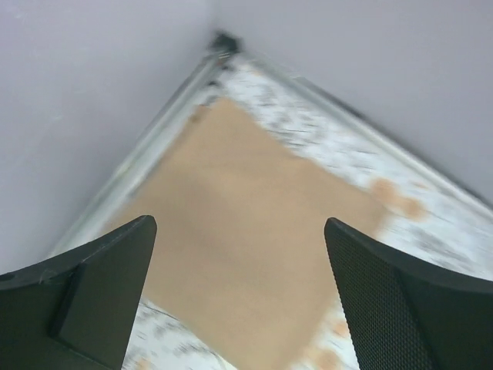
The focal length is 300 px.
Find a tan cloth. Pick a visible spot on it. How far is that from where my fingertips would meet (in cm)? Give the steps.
Where the fingertips would meet: pixel (237, 224), depth ~ 14.9 cm
Tan cloth: pixel (240, 207), depth ~ 36.3 cm
Ahead = object depth - fingertip depth = 36.3 - 14.9 = 21.4 cm
Right of the fingertips ~ 0.2 cm
Down from the fingertips ~ 0.6 cm
Total distance = sqrt(ahead**2 + right**2 + down**2) = sqrt(21.4**2 + 0.2**2 + 0.6**2) = 21.4 cm
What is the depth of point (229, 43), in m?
0.421
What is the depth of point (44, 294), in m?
0.068
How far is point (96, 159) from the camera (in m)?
0.368
